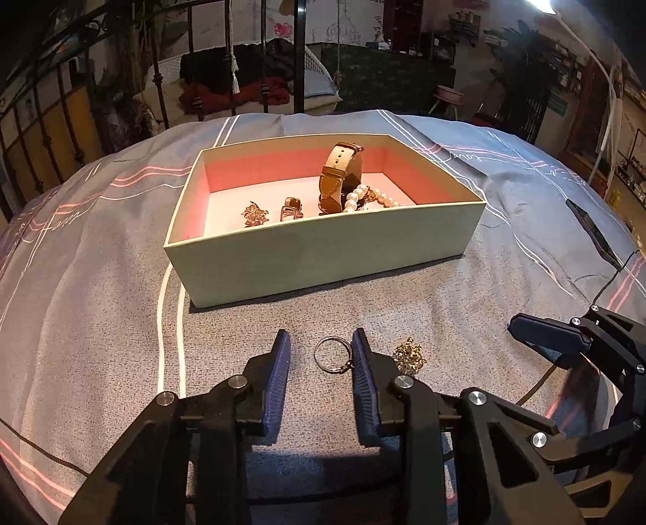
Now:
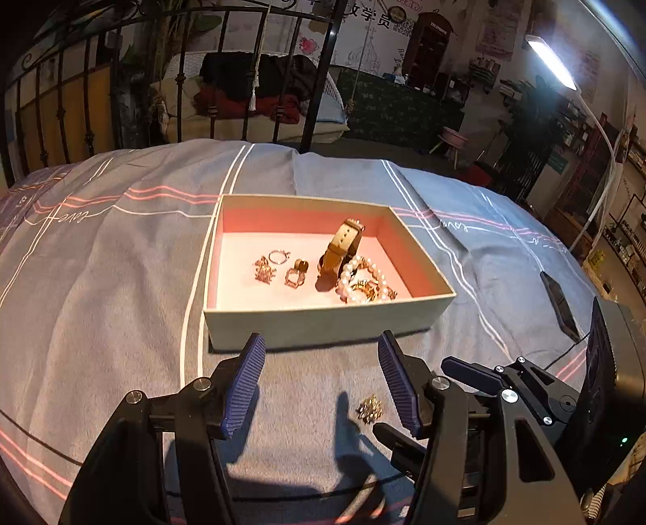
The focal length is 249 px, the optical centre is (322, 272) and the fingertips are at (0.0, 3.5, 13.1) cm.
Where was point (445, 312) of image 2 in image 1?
[477, 232]
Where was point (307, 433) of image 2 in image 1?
[322, 400]
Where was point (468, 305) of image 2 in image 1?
[501, 228]
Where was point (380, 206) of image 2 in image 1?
[379, 135]
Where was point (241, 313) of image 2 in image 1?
[209, 241]
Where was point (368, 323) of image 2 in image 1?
[385, 245]
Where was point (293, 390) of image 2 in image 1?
[297, 345]
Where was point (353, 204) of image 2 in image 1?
[349, 135]
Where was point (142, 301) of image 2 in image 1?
[122, 271]
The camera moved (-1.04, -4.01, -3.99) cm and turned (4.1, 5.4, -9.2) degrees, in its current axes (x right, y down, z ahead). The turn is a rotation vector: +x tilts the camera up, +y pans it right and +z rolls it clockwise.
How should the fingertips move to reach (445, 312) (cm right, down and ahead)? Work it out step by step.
In image 1: (477, 232)
Lens distortion: too large to triangulate
Depth ≈ 23.6 cm
Right of the camera ≈ 12.9 cm
Down from the camera ≈ 4.2 cm
Offset = (right, down, depth) − fingertips = (12.9, 4.2, 23.6) − (0.0, 3.5, 13.1) = (12.9, 0.7, 10.5) cm
Between the fingers? no
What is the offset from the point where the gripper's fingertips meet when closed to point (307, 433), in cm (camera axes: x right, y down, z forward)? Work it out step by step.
In image 1: (322, 400)
Lens distortion: large, but it has little effect on this depth
Corrected for the turn = (322, 400) rotated by (-4.1, -5.4, 9.2) degrees = (275, 421)
Shift in x = 275 − 307 = -32 px
Pixels from centre = 275 − 322 = -47 px
Depth = (focal length × move right − pixels from centre × move ahead) / shift = (249 × (-1.04) − (-47) × (-3.99)) / (-32) = (-258.96 − 187.53) / (-32) = -446.49 / (-32) = 14.0 cm
Right of the camera ≈ -1.0 cm
Down from the camera ≈ 10.7 cm
Offset = (right, down, depth) − fingertips = (-1.0, 10.7, 14.0) − (0.0, 3.5, 13.1) = (-1.0, 7.2, 0.9) cm
Between the fingers? no
